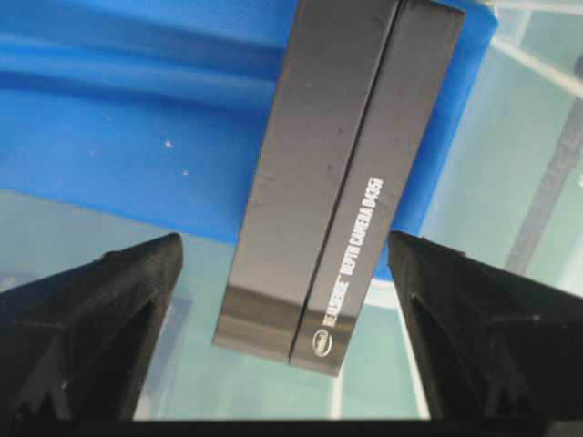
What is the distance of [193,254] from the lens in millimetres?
347

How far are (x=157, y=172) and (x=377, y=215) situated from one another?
5.46 inches

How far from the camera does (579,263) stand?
170 millimetres

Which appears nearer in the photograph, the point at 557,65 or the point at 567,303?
the point at 567,303

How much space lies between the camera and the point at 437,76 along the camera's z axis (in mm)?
193

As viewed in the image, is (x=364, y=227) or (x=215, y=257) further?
(x=215, y=257)

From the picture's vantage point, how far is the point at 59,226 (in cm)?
34.1

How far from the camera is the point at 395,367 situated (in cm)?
37.4

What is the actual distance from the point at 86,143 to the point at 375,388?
23.1 cm

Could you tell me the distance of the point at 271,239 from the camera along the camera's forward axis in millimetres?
217

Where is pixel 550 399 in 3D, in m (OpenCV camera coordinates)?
(0.035, 0.023, 0.079)

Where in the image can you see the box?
(337, 173)

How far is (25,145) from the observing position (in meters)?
0.30

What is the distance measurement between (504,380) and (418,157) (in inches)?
7.89

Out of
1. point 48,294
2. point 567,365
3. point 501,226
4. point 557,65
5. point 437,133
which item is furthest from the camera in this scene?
point 437,133

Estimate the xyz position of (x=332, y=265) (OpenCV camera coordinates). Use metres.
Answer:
(0.016, 0.014, 0.218)

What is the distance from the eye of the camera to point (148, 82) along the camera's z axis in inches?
11.33
